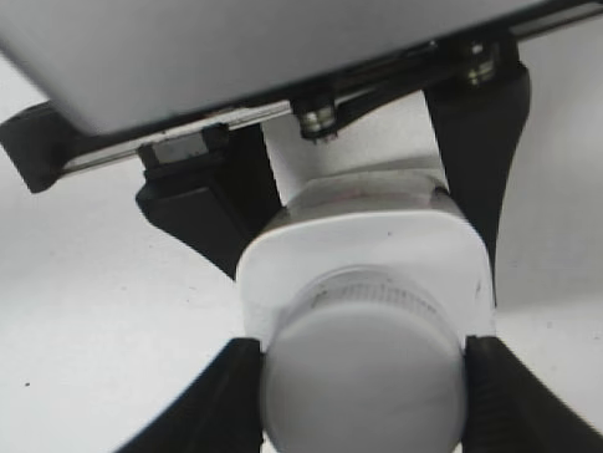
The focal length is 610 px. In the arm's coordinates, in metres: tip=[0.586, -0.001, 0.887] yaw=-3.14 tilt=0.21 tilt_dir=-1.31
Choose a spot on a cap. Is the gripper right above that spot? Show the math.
Cap: at (362, 397)
Where the gripper would land: (365, 384)
Gap right in the picture ≈ 0.000 m
Gap up in the picture ≈ 0.003 m
Picture right, in the arm's axes = (cos(yaw), sin(yaw)) = (cos(-3.14), sin(-3.14)) = (-1.000, -0.002)
Picture up, in the arm's axes = (-sin(yaw), cos(yaw)) = (0.002, -1.000)
Move = gap right · picture right + gap up · picture up = 0.000 · (-1.000, -0.002) + 0.003 · (0.002, -1.000) = (0.000, -0.003) m
Goal = tip + move = (0.586, -0.001) + (0.000, -0.003) = (0.586, -0.004) m
Distance to move = √(0.000² + (-0.003)²) = 0.003 m
Lined up (within 0.02 m)? 0.003 < 0.02, so yes
